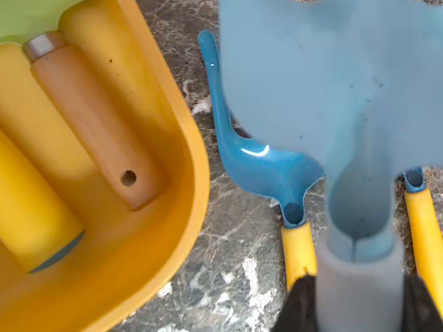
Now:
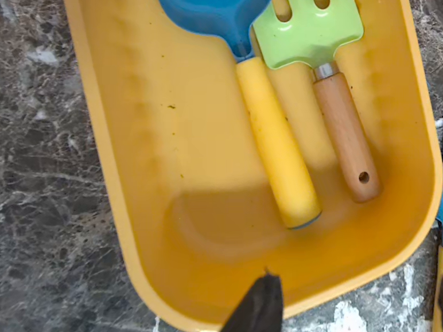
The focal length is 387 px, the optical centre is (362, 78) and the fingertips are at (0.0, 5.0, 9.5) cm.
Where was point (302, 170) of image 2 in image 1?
[36, 189]
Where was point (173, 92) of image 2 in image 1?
out of view
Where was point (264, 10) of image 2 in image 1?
out of view
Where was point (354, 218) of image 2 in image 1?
[140, 228]
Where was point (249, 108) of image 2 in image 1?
out of view
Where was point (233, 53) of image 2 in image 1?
out of view
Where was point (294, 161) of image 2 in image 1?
[14, 182]
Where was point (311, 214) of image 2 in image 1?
[57, 244]
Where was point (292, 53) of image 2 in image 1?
out of view
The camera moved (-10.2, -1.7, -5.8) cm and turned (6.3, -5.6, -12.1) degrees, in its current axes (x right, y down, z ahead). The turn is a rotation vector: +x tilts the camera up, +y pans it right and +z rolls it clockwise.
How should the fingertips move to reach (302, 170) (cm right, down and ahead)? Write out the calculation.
In image 1: (36, 189)
Lens distortion: small
With the camera's turn undone = (36, 189) rotated by (-6.3, 5.6, 12.1) degrees = (69, 161)
Shift in x = 69 - 302 = -233 px
Pixels from centre = 69 - 362 = -293 px
Depth = (focal length · move right - pixels from centre · move ahead) / shift = (387 · (-10.2) - (-293) · (-5.8)) / (-233) = (-3947.4 - 1699.4) / (-233) = -5646.8 / (-233) = 24.2 cm
Right of the camera ≈ -3.7 cm
Down from the camera ≈ 5.4 cm
From the fingertips = (right, down, depth) - fingertips = (-3.7, 5.4, 24.2) - (0.0, 5.0, 9.5) = (-3.7, 0.4, 14.7) cm
Between the fingers? no
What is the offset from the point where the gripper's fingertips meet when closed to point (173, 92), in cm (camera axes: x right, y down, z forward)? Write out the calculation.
In image 1: out of view, so can't triangulate
Estimated depth ≈ 23.6 cm
Right of the camera = (x - centre x) · depth / focal length = (173 - 362) · 23.6 / 387 = -11.5 cm
Down from the camera = (y - centre y) · depth / focal length = (92 - 78) · 23.6 / 387 = 0.9 cm
From the fingertips = (right, down, depth) - fingertips = (-11.5, 0.9, 23.6) - (0.0, 5.0, 9.5) = (-11.5, -4.1, 14.1) cm
Between the fingers? no
